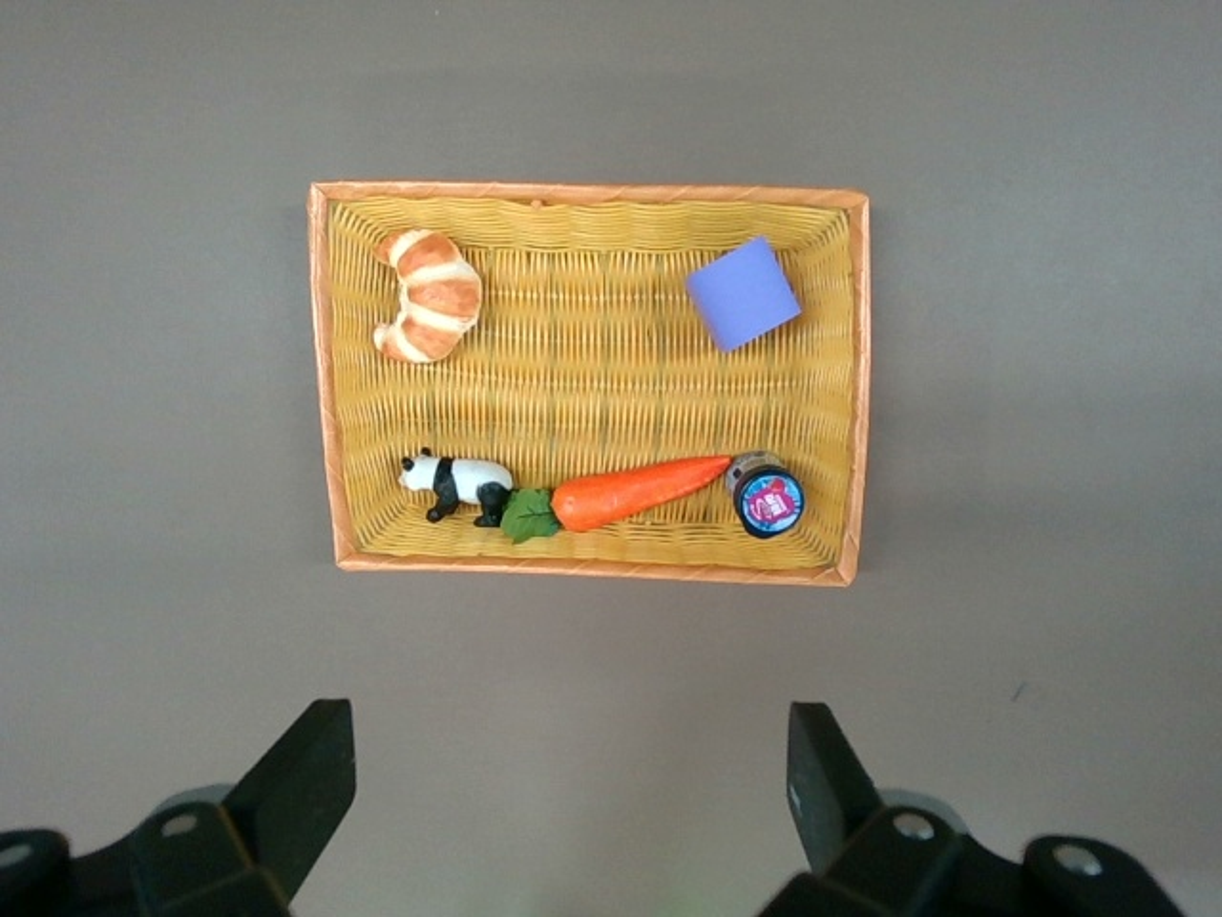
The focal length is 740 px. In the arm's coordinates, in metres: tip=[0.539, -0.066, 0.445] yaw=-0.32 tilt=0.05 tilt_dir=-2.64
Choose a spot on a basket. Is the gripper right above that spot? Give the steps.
Basket: pixel (587, 371)
Spot straight below the gripper: (623, 478)
Error right in the image: about -0.028 m
Error up in the image: about 0.084 m
Image right, in the arm's axes = (cos(yaw), sin(yaw)) = (cos(-0.32), sin(-0.32)) = (0.949, -0.315)
Image up, in the arm's axes = (-sin(yaw), cos(yaw)) = (0.315, 0.949)
Move = error right * image right + error up * image up = -0.028 * (0.949, -0.315) + 0.084 * (0.315, 0.949) = (0.000, 0.089) m
New position = tip + move = (0.539, -0.066) + (0.000, 0.089) = (0.539, 0.023) m
Length of the move = sqrt(0.000^2 + 0.089^2) = 0.089 m
Lined up (within 0.02 m)? 0.089 >= 0.02, so no
